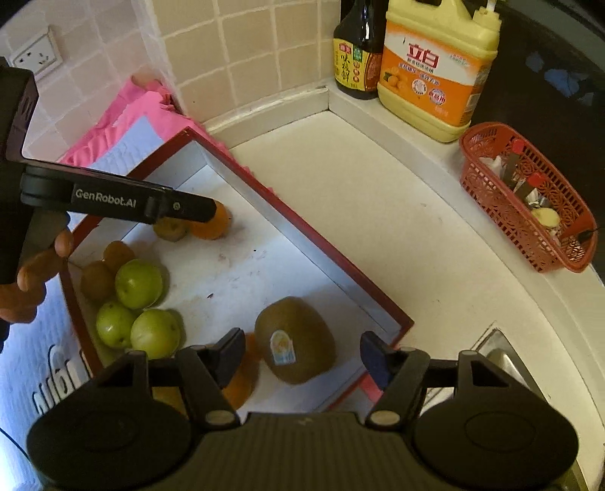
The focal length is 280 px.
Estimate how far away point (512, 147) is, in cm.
23.5
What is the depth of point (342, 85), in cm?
39.4
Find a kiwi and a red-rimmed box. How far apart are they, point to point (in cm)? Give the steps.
Kiwi: at (295, 338), depth ≈ 19.1 cm
Red-rimmed box: at (302, 223), depth ≈ 21.6 cm
Gap in the image plane ≈ 8.3 cm
Depth gap = 21.6 - 19.1 = 2.5 cm
Distance = √(gap in the image plane² + depth gap²) = √(8.3² + 2.5²) = 8.7 cm
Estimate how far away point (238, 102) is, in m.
0.365
